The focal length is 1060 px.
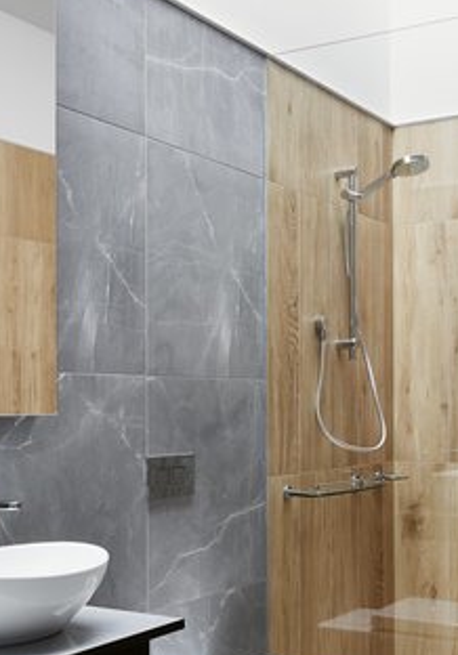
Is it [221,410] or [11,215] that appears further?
[221,410]

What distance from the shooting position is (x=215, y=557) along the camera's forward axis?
302cm

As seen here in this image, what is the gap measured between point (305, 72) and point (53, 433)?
1.48m

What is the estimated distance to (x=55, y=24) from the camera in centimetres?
249

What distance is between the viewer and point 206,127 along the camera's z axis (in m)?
3.09

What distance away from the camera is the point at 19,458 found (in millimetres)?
2390

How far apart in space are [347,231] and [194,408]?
2.28ft

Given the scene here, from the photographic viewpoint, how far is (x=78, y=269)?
8.48 ft

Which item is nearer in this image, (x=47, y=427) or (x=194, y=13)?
(x=47, y=427)

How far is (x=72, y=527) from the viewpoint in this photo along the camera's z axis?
254 centimetres

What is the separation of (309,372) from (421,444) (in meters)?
0.40

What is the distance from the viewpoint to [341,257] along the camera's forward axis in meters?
3.13

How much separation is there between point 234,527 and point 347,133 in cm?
123

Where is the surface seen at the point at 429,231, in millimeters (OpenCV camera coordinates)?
(576, -273, 3048)

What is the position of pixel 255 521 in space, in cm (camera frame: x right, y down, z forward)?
(8, 59, 319)

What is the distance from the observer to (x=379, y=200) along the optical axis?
10.2ft

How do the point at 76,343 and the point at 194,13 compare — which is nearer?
the point at 76,343

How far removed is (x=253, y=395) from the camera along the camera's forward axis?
3.22 m

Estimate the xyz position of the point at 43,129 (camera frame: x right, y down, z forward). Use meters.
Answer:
(-0.42, -0.45, 2.41)

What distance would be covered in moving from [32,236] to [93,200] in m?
0.30

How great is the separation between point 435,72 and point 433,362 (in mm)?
827
